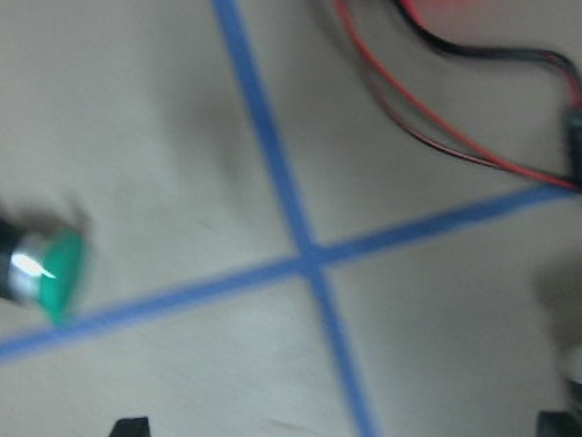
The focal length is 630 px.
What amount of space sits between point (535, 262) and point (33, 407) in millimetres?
246

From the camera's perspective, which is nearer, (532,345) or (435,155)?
(435,155)

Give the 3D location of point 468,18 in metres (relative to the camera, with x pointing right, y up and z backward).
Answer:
(0.075, 0.084, -0.264)

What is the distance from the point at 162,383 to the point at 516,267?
175 millimetres

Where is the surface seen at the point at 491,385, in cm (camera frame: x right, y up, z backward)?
(9.7, -8.1, -30.9)

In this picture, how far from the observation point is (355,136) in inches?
10.85

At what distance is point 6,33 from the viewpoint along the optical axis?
0.258 m

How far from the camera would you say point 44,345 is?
29.5 centimetres

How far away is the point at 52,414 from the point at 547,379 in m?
0.239

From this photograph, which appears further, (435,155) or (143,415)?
(143,415)

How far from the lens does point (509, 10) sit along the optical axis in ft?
0.866

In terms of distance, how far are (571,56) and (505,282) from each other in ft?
0.344

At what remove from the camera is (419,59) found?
0.268 m

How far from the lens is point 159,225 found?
0.927 ft

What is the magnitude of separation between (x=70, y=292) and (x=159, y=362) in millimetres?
55

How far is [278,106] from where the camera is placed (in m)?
0.271

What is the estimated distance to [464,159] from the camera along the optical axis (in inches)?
11.02

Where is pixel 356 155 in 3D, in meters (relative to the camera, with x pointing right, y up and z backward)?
(0.029, 0.028, -0.278)

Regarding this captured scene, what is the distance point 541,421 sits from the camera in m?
0.143

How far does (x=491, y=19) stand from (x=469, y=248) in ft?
0.332
